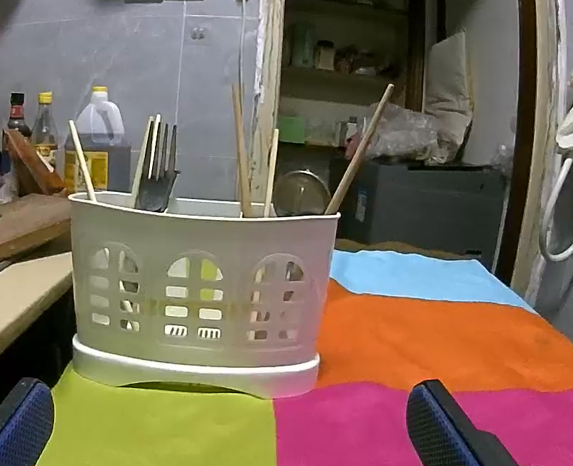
Find the caddy. Give the pixel, then the depth in mm.

[204, 291], 274 mm

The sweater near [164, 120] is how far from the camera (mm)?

no sweater visible

I need to know which is nearer the camera, the surface at [306, 48] or the surface at [58, 112].

the surface at [58, 112]

i need the depth for the surface at [215, 205]
Report lengths in mm.

336 mm

